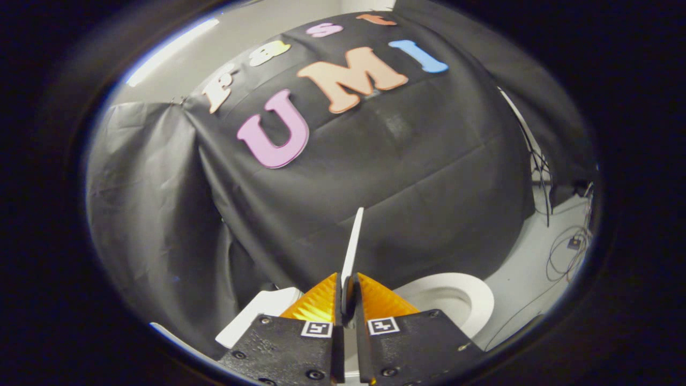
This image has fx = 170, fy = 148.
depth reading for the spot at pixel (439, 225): 21.0 in.
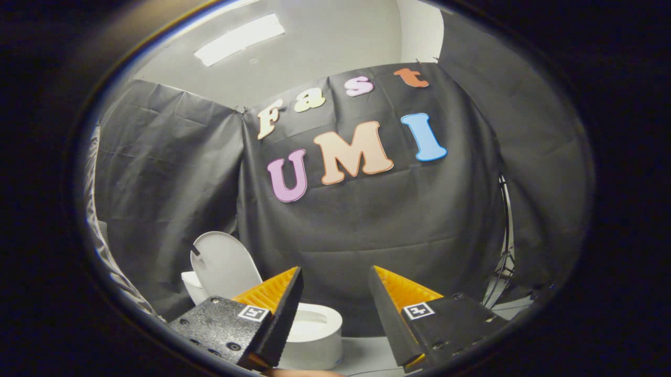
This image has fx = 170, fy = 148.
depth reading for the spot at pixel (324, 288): 28.5 in.
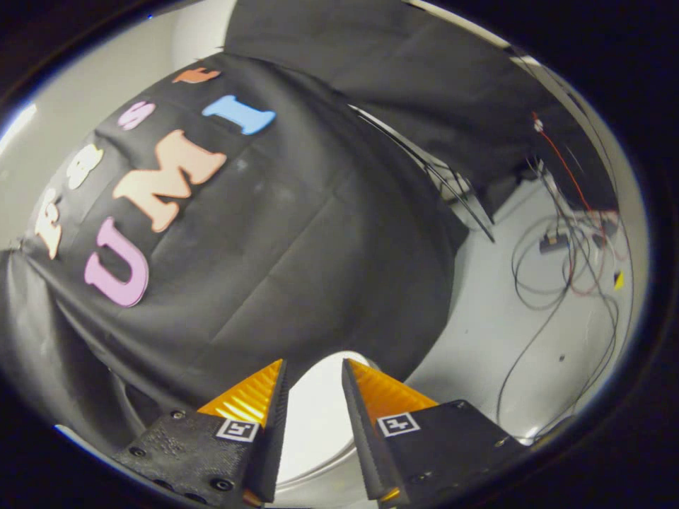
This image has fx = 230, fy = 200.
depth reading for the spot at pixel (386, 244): 27.3 in.
